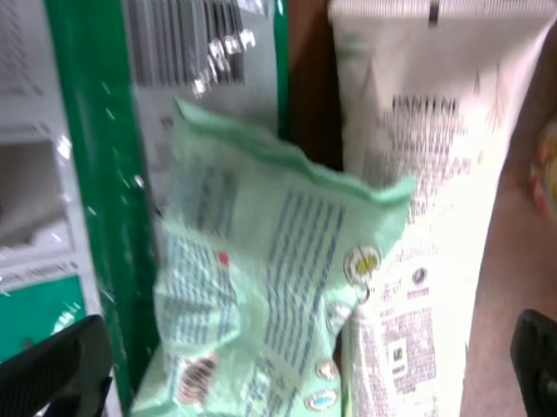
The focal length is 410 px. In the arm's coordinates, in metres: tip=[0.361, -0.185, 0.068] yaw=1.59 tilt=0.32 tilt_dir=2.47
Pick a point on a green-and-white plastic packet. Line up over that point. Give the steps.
Green-and-white plastic packet: pixel (281, 226)
Where the gripper would land: (291, 282)
Gap right in the image ≈ -0.003 m
Gap up in the image ≈ 0.017 m
Image right, in the arm's axes = (cos(yaw), sin(yaw)) = (cos(1.59), sin(1.59)) = (-0.019, 1.000)
Image up, in the arm's axes = (-sin(yaw), cos(yaw)) = (-1.000, -0.019)
Move = gap right × image right + gap up × image up = -0.003 × (-0.019, 1.000) + 0.017 × (-1.000, -0.019) = (-0.017, -0.003) m
Target = tip + move = (0.361, -0.185) + (-0.017, -0.003) = (0.344, -0.188) m
Distance to move = √((-0.017)² + (-0.003)²) = 0.017 m
Lined up already (within 0.02 m)? 0.017 < 0.02, so yes
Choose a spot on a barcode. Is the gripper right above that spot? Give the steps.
Barcode: pixel (182, 15)
Where the gripper would land: (291, 282)
Gap right in the image ≈ -0.030 m
Gap up in the image ≈ 0.082 m
Image right, in the arm's axes = (cos(yaw), sin(yaw)) = (cos(1.59), sin(1.59)) = (-0.019, 1.000)
Image up, in the arm's axes = (-sin(yaw), cos(yaw)) = (-1.000, -0.019)
Move = gap right × image right + gap up × image up = -0.030 × (-0.019, 1.000) + 0.082 × (-1.000, -0.019) = (-0.081, -0.032) m
Target = tip + move = (0.361, -0.185) + (-0.081, -0.032) = (0.280, -0.217) m
Distance to move = √((-0.081)² + (-0.032)²) = 0.087 m
Lined up (within 0.02 m)? 0.087 ≥ 0.02, so no
